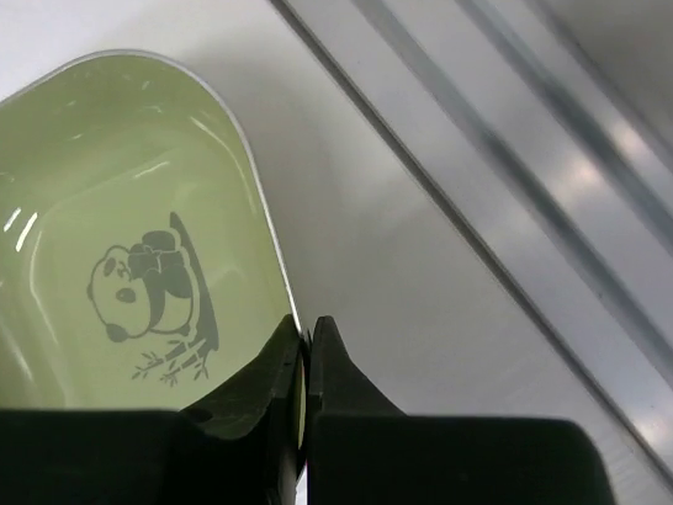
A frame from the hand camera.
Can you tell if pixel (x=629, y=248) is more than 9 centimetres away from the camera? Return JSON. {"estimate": true}
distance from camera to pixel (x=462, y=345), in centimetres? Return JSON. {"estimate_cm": 16.8}
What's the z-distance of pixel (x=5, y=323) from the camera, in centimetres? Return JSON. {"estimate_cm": 18.4}
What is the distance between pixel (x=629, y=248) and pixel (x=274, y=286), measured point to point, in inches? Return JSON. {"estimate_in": 5.0}
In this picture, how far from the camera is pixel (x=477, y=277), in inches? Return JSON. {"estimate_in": 6.6}
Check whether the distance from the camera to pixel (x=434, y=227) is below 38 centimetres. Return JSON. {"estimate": true}
